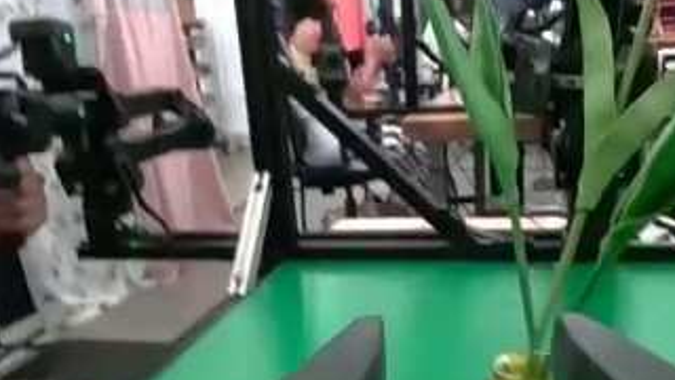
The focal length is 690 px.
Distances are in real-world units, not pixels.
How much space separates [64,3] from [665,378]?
331.0 centimetres

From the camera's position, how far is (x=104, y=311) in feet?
10.22

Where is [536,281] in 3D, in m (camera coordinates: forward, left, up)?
(0.671, -0.203, -0.093)

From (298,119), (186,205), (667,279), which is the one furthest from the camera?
(186,205)

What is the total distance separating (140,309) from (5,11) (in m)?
1.30

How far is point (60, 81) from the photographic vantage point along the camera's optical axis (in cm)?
82.4

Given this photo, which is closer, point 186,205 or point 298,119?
point 298,119

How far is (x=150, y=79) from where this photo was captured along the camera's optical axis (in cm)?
358.7

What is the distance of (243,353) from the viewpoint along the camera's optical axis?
1.913 feet

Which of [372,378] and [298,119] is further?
[298,119]

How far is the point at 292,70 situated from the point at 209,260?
0.26m

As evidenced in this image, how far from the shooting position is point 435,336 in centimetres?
57.7

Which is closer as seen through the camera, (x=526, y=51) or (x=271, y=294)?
(x=526, y=51)

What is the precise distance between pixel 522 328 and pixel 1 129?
0.56 m

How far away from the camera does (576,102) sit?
56.2cm

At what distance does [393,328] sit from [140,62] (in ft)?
10.37

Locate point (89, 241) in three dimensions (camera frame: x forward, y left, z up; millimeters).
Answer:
(897, 314, -68)

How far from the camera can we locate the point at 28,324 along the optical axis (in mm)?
2902

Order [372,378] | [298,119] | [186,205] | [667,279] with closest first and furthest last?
1. [372,378]
2. [667,279]
3. [298,119]
4. [186,205]

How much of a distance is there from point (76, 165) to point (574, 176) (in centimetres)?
59.7

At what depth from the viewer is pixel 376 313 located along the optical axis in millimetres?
636

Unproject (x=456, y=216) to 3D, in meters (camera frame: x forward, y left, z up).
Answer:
(0.756, -0.135, -0.030)

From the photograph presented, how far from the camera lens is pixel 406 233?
81.3 centimetres
